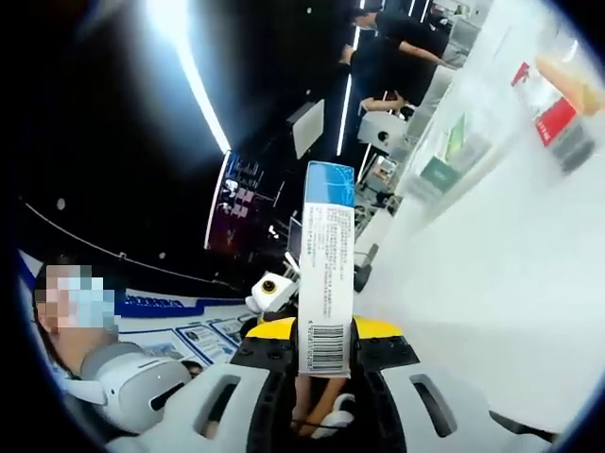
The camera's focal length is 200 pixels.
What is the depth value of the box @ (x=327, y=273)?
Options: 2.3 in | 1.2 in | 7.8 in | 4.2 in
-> 4.2 in
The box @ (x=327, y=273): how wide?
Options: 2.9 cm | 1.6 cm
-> 2.9 cm
